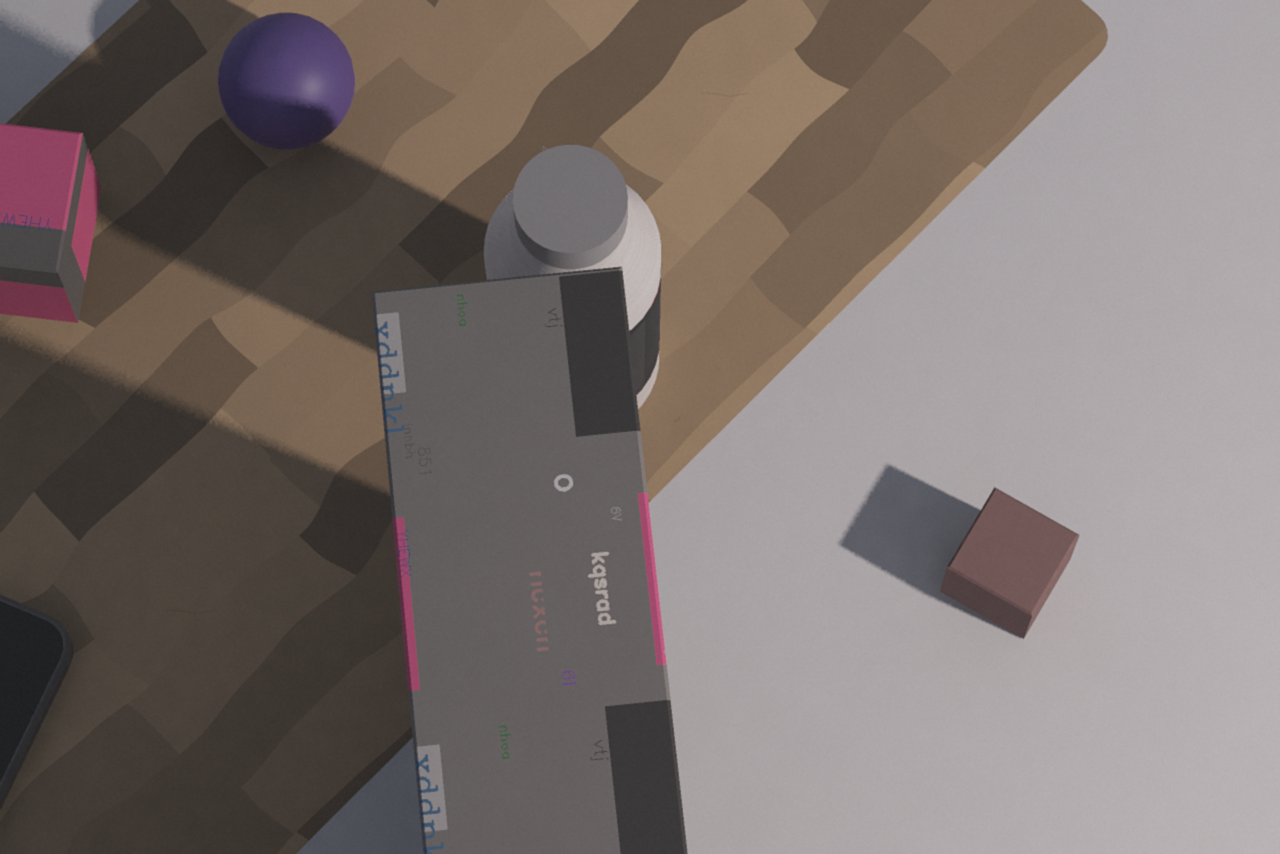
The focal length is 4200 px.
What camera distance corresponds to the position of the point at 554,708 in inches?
35.40

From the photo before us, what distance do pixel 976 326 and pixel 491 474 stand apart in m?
0.337

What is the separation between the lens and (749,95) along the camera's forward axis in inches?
48.97

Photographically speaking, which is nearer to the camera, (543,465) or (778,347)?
(543,465)

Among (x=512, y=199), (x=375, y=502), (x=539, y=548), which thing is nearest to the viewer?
(x=539, y=548)

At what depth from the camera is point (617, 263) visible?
1.110 meters

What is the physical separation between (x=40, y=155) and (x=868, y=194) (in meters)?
0.241

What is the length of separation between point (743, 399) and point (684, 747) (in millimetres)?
104

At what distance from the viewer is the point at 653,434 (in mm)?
1213

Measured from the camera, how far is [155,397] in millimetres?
1216

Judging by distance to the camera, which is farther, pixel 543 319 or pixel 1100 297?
pixel 1100 297

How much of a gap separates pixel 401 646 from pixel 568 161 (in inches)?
6.76

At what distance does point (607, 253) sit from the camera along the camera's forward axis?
109.9 cm

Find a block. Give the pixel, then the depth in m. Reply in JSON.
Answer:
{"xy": [1009, 562], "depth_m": 1.174}

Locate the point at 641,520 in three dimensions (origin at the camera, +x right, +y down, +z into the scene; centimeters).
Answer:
(0.0, 2.0, 91.1)

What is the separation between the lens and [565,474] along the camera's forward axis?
3.000 ft

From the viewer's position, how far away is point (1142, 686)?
1191 mm

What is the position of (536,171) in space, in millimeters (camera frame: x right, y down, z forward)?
(-27, -67, 1095)
